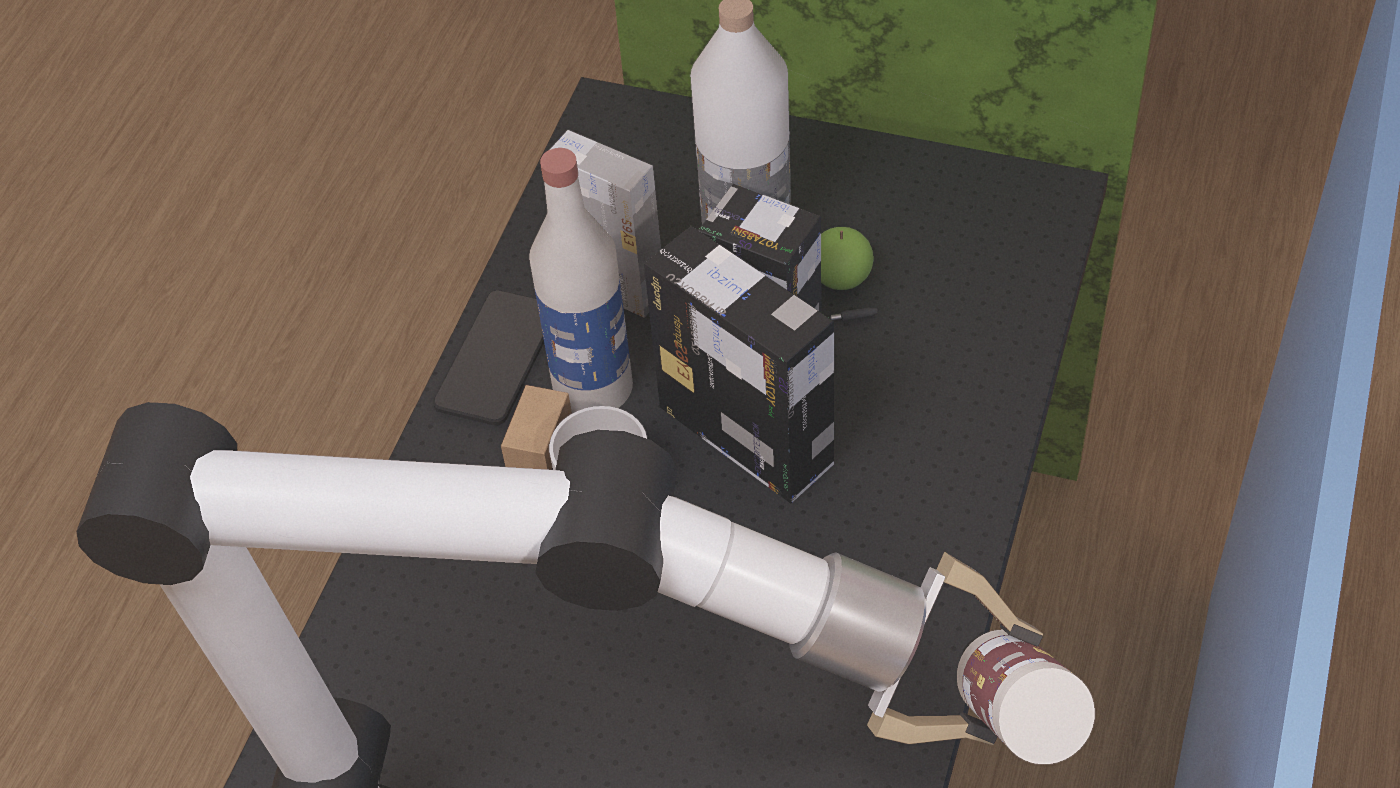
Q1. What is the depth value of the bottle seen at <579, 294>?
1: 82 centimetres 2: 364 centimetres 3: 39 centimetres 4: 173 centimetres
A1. 4: 173 centimetres

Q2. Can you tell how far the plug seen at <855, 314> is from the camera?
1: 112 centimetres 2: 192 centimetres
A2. 2: 192 centimetres

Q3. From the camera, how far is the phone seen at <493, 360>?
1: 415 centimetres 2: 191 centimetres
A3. 2: 191 centimetres

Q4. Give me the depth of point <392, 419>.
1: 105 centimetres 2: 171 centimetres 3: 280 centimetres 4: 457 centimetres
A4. 3: 280 centimetres

